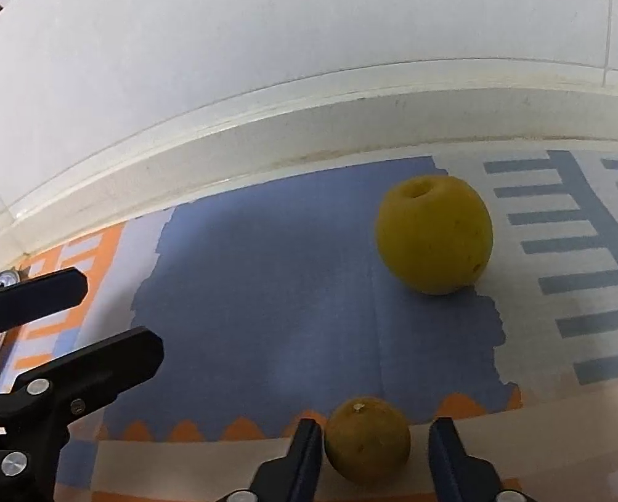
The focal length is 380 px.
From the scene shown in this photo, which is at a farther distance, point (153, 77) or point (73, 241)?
point (73, 241)

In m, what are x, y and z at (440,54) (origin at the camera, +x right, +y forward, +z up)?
(0.084, 0.235, 0.145)

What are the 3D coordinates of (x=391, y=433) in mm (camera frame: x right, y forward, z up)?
(23, 99, -53)

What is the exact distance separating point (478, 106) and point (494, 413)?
216mm

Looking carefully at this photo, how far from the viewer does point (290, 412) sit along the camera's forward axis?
0.444ft

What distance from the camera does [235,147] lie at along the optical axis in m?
0.278

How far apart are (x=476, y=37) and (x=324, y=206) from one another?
0.540 ft

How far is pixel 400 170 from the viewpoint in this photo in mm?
235

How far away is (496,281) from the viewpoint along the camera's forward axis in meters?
0.154

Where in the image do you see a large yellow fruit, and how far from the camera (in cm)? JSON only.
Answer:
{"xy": [434, 235], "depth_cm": 13.3}

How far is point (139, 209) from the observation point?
0.301 metres

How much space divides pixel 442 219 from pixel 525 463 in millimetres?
91

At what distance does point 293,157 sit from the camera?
0.923 ft

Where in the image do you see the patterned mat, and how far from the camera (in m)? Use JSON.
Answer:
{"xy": [270, 334], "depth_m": 0.167}

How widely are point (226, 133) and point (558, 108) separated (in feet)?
0.809

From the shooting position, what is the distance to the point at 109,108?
0.884ft

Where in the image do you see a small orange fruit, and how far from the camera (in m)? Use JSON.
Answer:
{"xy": [367, 440], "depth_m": 0.098}

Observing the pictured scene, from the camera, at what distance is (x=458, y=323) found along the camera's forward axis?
14.4 cm

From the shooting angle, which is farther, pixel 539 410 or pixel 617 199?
pixel 617 199

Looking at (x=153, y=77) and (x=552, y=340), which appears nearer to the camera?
(x=552, y=340)
